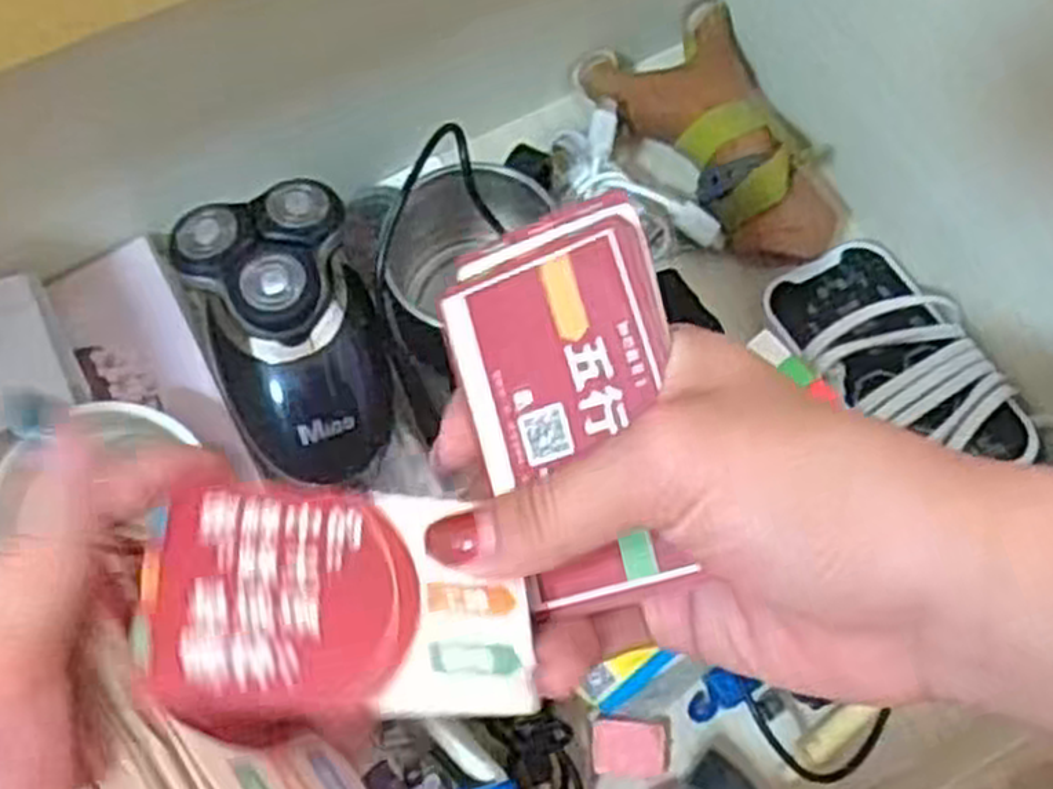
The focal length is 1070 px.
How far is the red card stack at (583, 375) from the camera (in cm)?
24.4
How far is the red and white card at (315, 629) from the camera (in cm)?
22.4
